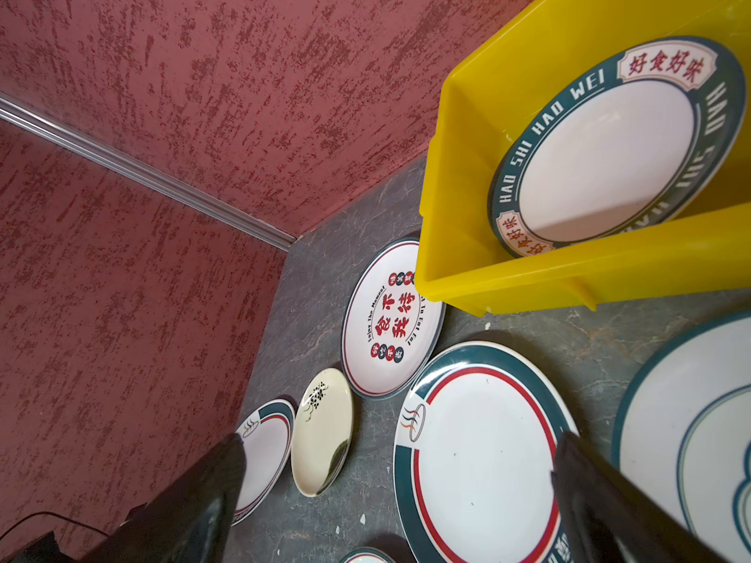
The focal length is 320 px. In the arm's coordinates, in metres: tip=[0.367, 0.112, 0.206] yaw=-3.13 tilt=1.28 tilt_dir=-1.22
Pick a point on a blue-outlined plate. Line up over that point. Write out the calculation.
Blue-outlined plate: at (739, 428)
Spot straight below the gripper: (616, 490)
Offset right in the picture ≈ 0.069 m
Offset up in the picture ≈ 0.021 m
Picture right, in the arm's axes = (cos(yaw), sin(yaw)) = (cos(-3.13), sin(-3.13)) = (-1.000, -0.012)
Picture up, in the arm's axes = (-sin(yaw), cos(yaw)) = (0.012, -1.000)
Move = offset right · picture right + offset up · picture up = 0.069 · (-1.000, -0.012) + 0.021 · (0.012, -1.000) = (-0.069, -0.022) m
Target = tip + move = (0.367, 0.112) + (-0.069, -0.022) = (0.298, 0.090) m
Length of the move = √((-0.069)² + (-0.022)²) = 0.072 m
Lined up before the move (within 0.02 m)? 0.072 ≥ 0.02, so no
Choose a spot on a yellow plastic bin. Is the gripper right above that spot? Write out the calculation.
Yellow plastic bin: at (583, 265)
Spot straight below the gripper: (616, 490)
Offset right in the picture ≈ 0.050 m, ignoring height (the point only appears left of the landing spot because of the viewpoint)
Offset up in the picture ≈ 0.087 m
Picture right, in the arm's axes = (cos(yaw), sin(yaw)) = (cos(-3.13), sin(-3.13)) = (-1.000, -0.012)
Picture up, in the arm's axes = (-sin(yaw), cos(yaw)) = (0.012, -1.000)
Move = offset right · picture right + offset up · picture up = 0.050 · (-1.000, -0.012) + 0.087 · (0.012, -1.000) = (-0.049, -0.088) m
Target = tip + move = (0.367, 0.112) + (-0.049, -0.088) = (0.318, 0.024) m
Length of the move = √((-0.049)² + (-0.088)²) = 0.101 m
Lined up (within 0.02 m)? 0.101 ≥ 0.02, so no
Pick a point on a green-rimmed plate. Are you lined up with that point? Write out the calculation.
Green-rimmed plate: at (480, 453)
Spot straight below the gripper: (616, 490)
Offset right in the picture ≈ -0.094 m
Offset up in the picture ≈ 0.032 m
Picture right, in the arm's axes = (cos(yaw), sin(yaw)) = (cos(-3.13), sin(-3.13)) = (-1.000, -0.012)
Picture up, in the arm's axes = (-sin(yaw), cos(yaw)) = (0.012, -1.000)
Move = offset right · picture right + offset up · picture up = -0.094 · (-1.000, -0.012) + 0.032 · (0.012, -1.000) = (0.094, -0.031) m
Target = tip + move = (0.367, 0.112) + (0.094, -0.031) = (0.461, 0.081) m
Length of the move = √(0.094² + (-0.031)²) = 0.099 m
Lined up (within 0.02 m)? 0.099 ≥ 0.02, so no
